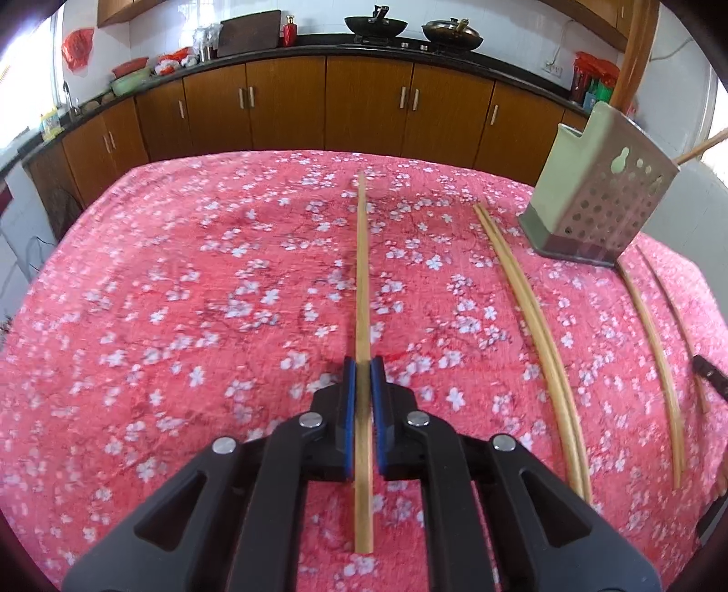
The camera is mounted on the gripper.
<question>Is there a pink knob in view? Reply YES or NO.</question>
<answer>NO.</answer>
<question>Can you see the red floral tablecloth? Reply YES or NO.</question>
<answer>YES.</answer>
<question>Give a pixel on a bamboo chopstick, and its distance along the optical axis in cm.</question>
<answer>(362,273), 16.4 cm</answer>
